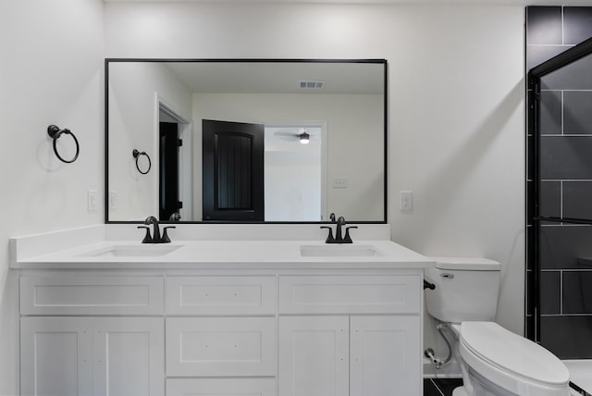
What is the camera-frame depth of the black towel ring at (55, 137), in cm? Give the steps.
Opposite edges: (55, 124), (68, 163)
Real size across the view ≈ 19.4 cm
Apparent size = √((68 − 55)² + (163 − 124)²) = 41 px
Focal length ≈ 300 px
Distance = focal length × real size / apparent size = 300 × 19.4 / 41 = 142.0 cm
